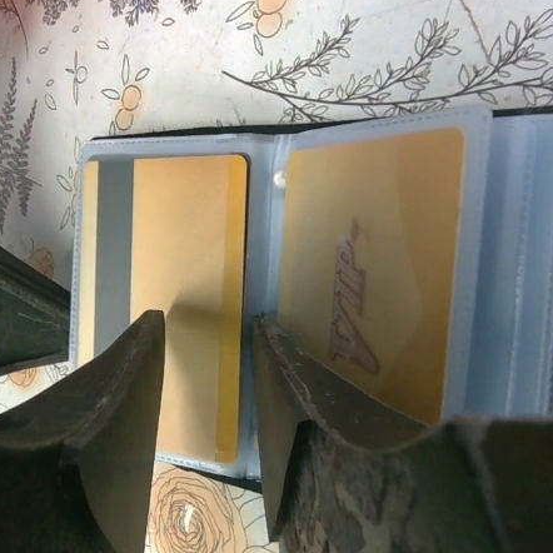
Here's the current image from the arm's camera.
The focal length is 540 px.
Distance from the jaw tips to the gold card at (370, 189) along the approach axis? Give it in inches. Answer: 0.3 in
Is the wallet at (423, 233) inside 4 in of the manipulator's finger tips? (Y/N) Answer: Y
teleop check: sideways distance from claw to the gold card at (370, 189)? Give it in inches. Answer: Right: 1.5 in
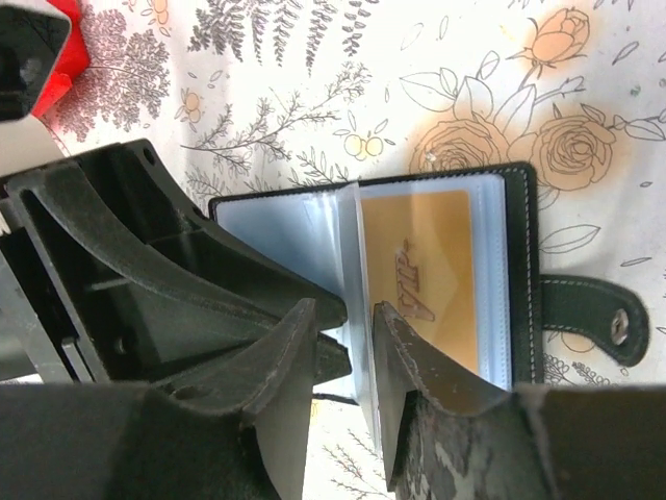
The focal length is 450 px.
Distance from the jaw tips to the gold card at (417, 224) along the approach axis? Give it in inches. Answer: 1.7 in
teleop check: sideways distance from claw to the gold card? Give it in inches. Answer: Right: 1.2 in
